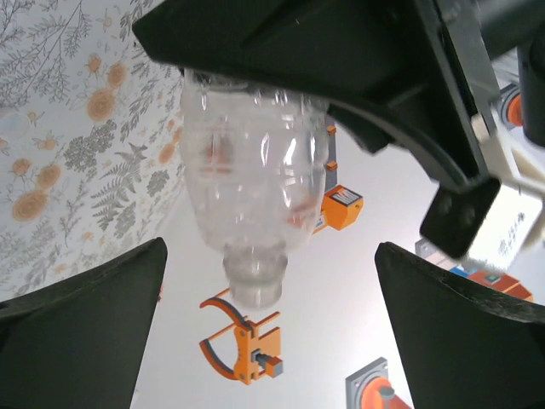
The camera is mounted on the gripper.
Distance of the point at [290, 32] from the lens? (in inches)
4.2

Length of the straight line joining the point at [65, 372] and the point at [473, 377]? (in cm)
9.5

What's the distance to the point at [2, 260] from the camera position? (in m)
0.397

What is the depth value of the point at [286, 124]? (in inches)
5.1

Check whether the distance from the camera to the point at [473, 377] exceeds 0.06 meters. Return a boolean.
true

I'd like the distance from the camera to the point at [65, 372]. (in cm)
7.8

